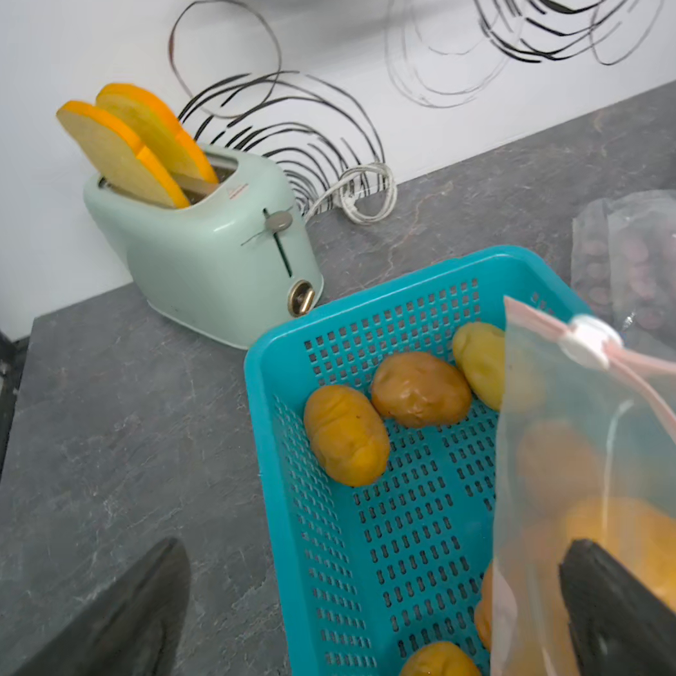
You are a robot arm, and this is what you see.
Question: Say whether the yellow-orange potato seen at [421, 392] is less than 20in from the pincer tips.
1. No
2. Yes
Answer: 2

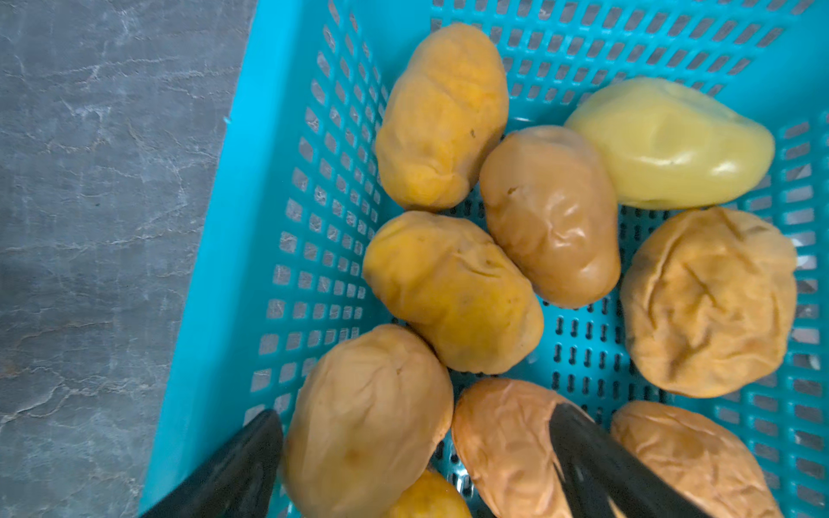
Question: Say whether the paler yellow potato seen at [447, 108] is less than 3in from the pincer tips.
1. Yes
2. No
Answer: 2

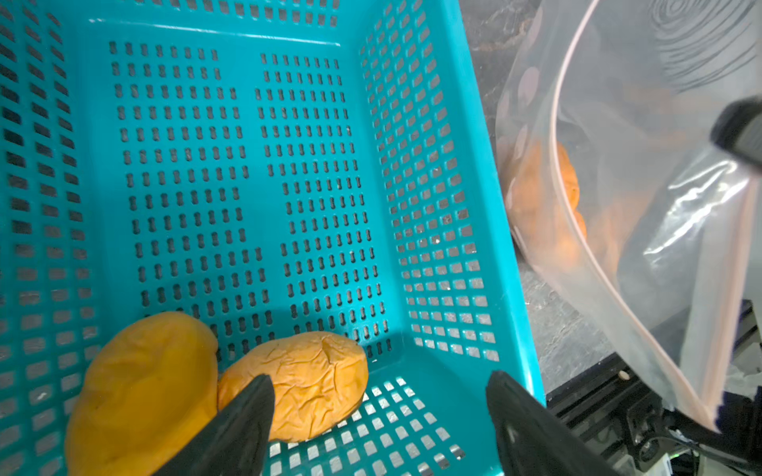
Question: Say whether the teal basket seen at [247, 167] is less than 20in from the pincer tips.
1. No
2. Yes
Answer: 2

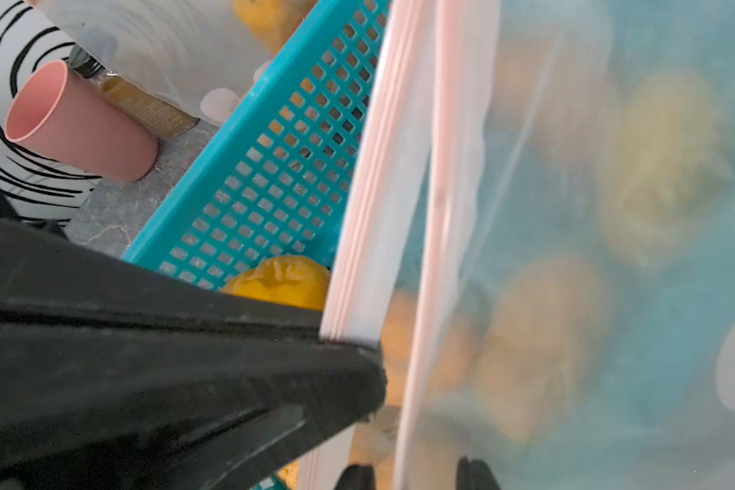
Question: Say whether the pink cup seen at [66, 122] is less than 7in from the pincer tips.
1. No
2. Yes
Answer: 1

